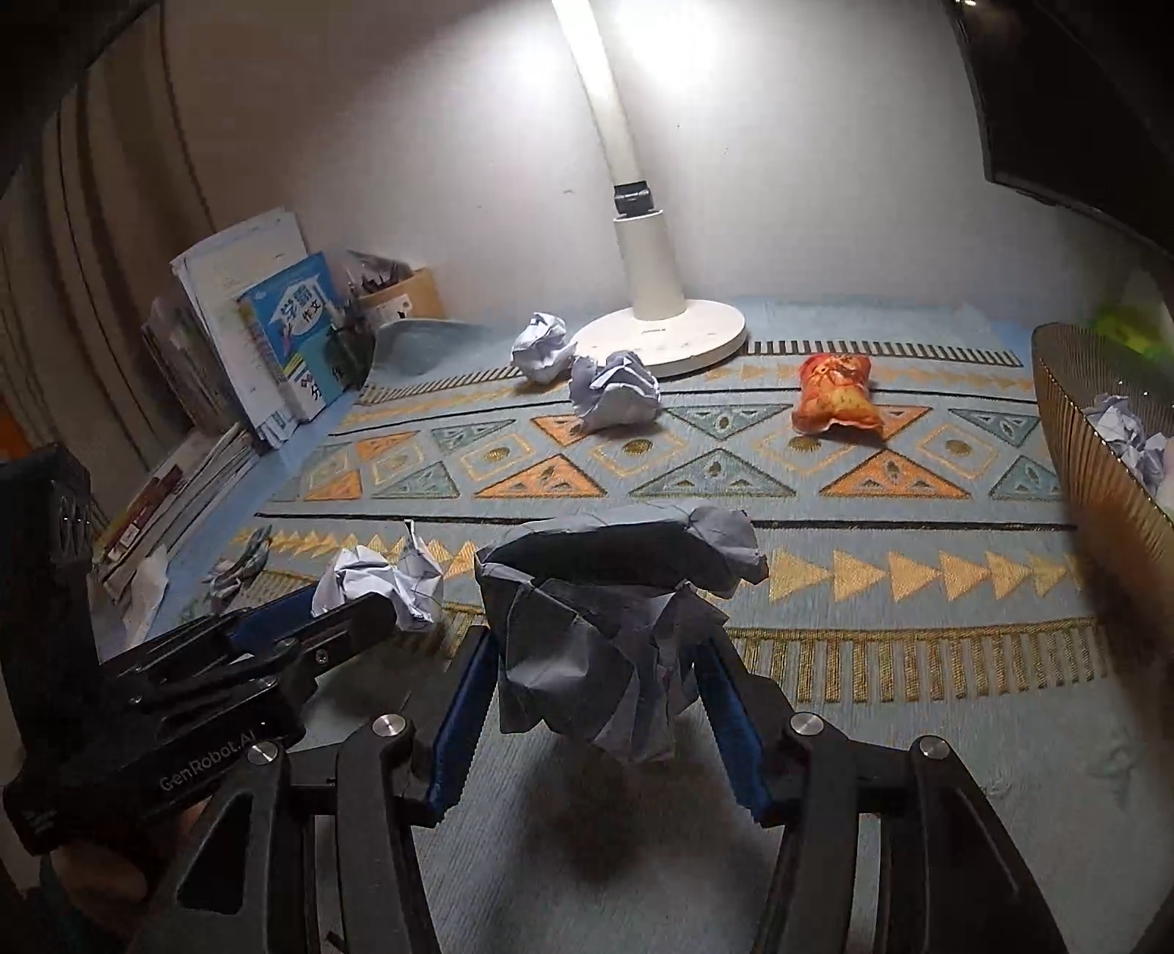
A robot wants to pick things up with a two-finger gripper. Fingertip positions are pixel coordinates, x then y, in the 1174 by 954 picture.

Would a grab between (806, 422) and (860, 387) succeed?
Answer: No

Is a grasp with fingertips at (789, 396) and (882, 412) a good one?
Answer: Yes

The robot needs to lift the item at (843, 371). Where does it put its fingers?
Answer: [[785, 394], [884, 402]]

